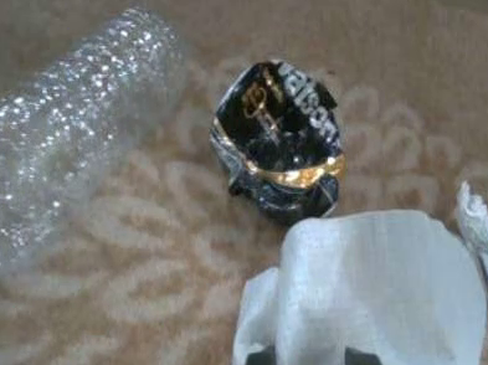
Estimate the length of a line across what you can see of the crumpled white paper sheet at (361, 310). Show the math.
Physical size: about 13.5 cm
Edges: (240, 310), (487, 310)
Apparent size = 487 - 240 = 247 px
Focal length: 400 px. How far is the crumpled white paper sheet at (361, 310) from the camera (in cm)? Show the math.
Distance from the camera = focal length * physical size / apparent size = 400 * 13.5 / 247 = 21.9 cm
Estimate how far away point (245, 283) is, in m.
0.246
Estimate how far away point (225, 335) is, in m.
0.224
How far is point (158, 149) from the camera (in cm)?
30.4
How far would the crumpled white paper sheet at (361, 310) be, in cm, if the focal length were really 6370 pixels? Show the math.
Distance from the camera = focal length * physical size / apparent size = 6370 * 13.5 / 247 = 348.2 cm
